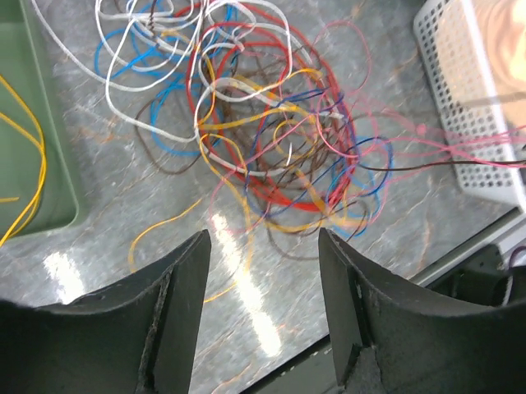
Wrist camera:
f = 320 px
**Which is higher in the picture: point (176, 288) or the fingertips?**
the fingertips

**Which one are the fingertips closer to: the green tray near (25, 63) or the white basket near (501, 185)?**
the green tray

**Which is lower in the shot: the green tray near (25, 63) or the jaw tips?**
the jaw tips

